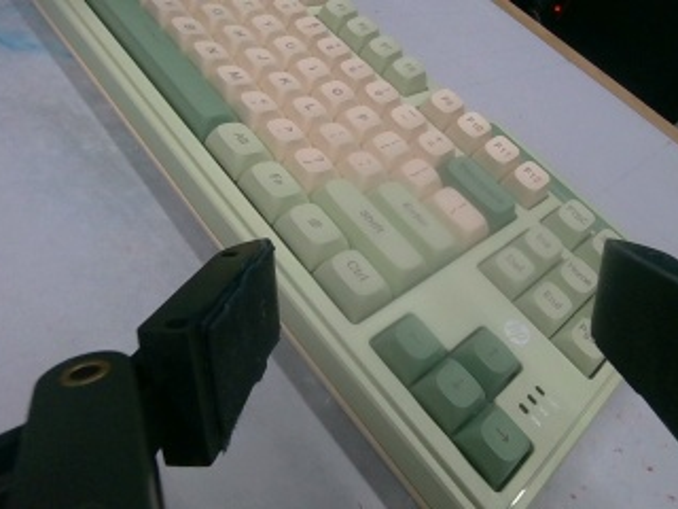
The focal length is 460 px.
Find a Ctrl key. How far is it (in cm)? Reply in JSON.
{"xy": [354, 285], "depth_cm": 15.0}
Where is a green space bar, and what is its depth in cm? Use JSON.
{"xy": [170, 71], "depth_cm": 18.6}
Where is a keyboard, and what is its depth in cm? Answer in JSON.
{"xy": [327, 153], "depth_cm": 18.8}
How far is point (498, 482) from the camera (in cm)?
13.1
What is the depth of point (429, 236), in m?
0.173
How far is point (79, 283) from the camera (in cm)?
14.8
